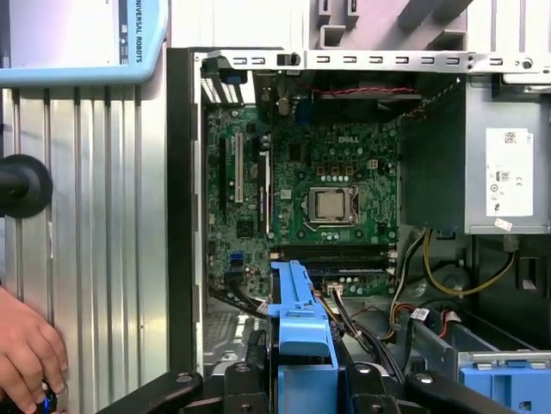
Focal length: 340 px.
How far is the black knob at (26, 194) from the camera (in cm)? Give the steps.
True size ≈ 8.1 cm
Edge pixels: (26, 155), (26, 217)
Size in the image = 217 − 155 = 62 px
Depth = focal length × true size ÷ size in the image = 340 × 8.1 ÷ 62 = 44.4 cm
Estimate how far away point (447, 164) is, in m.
0.331
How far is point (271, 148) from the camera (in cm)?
37.1
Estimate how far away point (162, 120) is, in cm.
44.9
